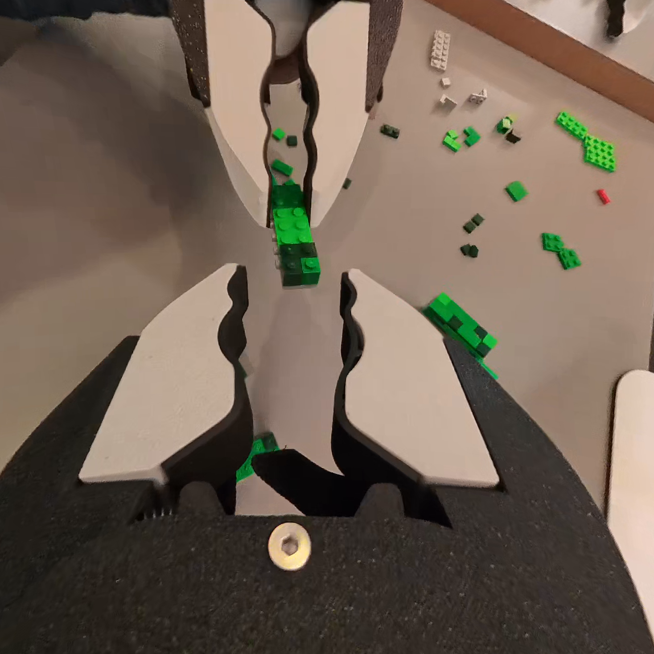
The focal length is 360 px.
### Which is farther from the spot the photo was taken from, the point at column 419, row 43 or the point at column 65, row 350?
It would be the point at column 419, row 43.

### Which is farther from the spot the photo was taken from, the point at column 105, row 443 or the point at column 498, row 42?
It would be the point at column 498, row 42.

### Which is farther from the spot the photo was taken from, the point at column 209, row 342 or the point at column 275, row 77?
It would be the point at column 275, row 77.

